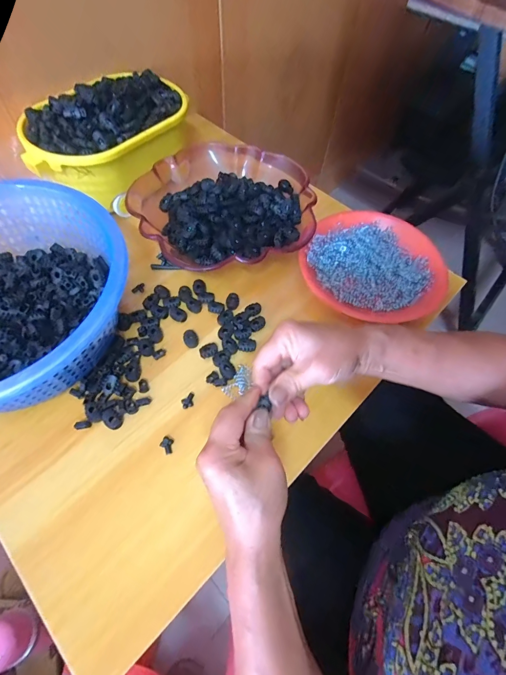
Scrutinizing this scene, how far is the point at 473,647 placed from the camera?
0.171m

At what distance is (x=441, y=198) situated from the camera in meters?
1.260

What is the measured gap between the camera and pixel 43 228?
0.421 metres

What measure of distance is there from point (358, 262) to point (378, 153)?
99.0 cm

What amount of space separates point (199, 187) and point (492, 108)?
82.7 cm

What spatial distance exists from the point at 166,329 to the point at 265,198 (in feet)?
0.746

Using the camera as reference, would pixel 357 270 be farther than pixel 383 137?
No

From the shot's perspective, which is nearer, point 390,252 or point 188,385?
point 188,385

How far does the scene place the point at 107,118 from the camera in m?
0.426

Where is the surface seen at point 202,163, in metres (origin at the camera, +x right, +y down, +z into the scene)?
(-0.080, -0.278, 0.527)

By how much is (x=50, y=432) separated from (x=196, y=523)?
0.181 m

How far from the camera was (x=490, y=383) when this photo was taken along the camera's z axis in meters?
0.305

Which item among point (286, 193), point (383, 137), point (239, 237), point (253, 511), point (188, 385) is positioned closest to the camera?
point (253, 511)

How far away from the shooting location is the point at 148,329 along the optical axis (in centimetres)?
40.2

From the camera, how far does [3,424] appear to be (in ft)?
1.152

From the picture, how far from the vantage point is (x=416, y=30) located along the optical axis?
0.720 metres

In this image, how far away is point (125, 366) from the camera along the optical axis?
381 mm

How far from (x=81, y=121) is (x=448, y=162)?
3.756 feet

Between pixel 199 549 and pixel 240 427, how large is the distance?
13.2cm

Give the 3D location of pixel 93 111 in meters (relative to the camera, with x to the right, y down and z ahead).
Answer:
(-0.203, -0.288, 0.419)

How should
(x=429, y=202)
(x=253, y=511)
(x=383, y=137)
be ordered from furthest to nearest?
(x=429, y=202) → (x=383, y=137) → (x=253, y=511)

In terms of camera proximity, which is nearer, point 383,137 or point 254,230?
point 254,230

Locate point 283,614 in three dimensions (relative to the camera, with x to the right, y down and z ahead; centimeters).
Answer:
(2.1, 18.7, 22.2)
